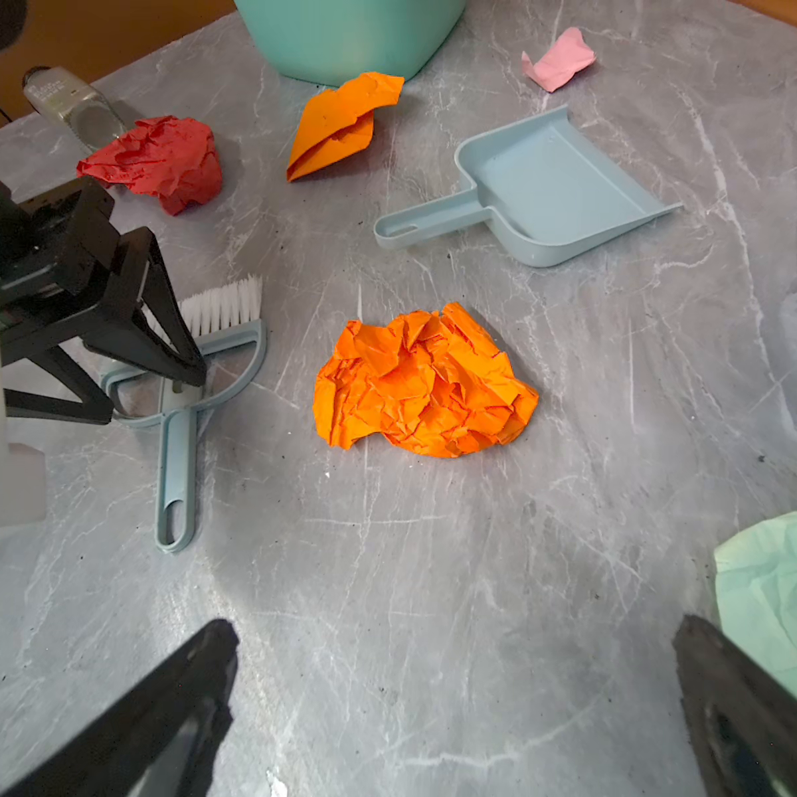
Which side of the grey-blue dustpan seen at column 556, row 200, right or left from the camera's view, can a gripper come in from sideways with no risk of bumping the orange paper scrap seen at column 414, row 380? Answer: Right
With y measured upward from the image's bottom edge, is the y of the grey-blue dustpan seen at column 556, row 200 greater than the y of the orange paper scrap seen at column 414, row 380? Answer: Yes
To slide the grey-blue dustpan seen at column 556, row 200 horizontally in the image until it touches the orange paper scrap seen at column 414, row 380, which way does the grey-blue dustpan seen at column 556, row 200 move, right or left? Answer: Left
